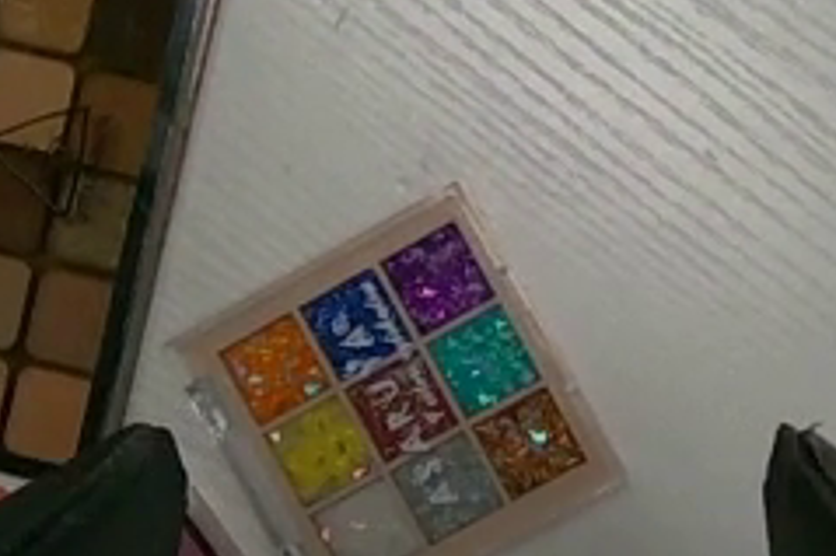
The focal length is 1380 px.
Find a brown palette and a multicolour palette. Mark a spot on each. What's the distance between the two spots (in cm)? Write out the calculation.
Brown palette: pixel (75, 43), depth: about 28.1 cm
Multicolour palette: pixel (400, 414), depth: about 27.9 cm
Gap in the image plane: about 10.1 cm
Depth gap = 28.1 - 27.9 = 0.2 cm
Straight-line distance = sqrt(gap in the image plane^2 + depth gap^2) = sqrt(10.1^2 + 0.2^2) = 10.1 cm
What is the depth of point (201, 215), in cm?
28.6
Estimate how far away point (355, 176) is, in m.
0.285
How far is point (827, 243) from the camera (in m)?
0.282
